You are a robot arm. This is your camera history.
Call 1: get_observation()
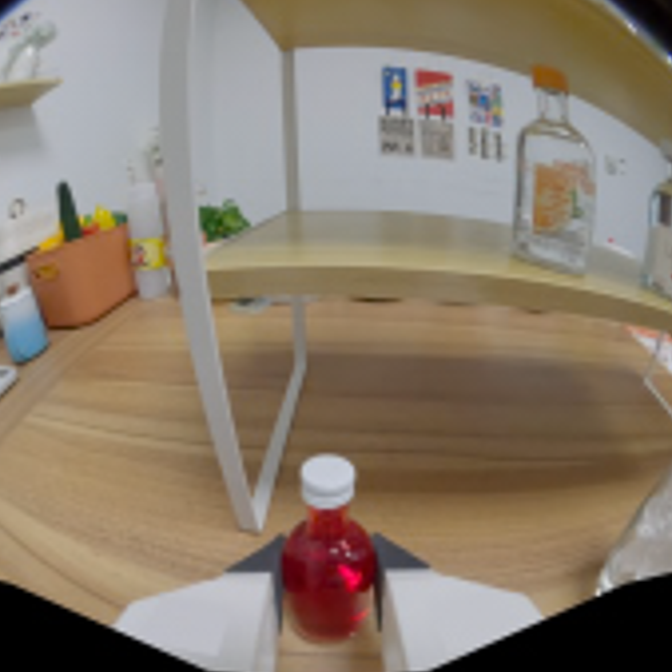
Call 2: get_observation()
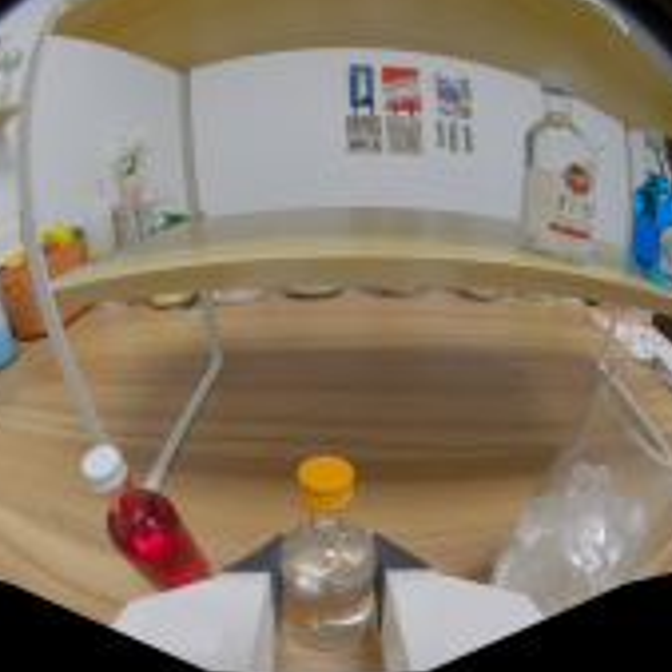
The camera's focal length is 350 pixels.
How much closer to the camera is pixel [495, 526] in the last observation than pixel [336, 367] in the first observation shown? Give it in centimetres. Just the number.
18.3
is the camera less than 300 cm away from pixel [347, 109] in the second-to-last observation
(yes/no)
yes
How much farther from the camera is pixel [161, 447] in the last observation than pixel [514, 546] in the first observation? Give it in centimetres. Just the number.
8.2
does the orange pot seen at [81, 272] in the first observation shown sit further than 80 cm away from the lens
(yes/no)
no
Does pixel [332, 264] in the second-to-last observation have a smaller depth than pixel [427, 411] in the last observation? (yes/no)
yes
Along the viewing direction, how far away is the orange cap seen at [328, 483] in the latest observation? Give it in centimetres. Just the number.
8.9
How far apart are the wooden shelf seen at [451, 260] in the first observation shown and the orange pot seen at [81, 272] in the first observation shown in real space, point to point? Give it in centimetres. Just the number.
55.6
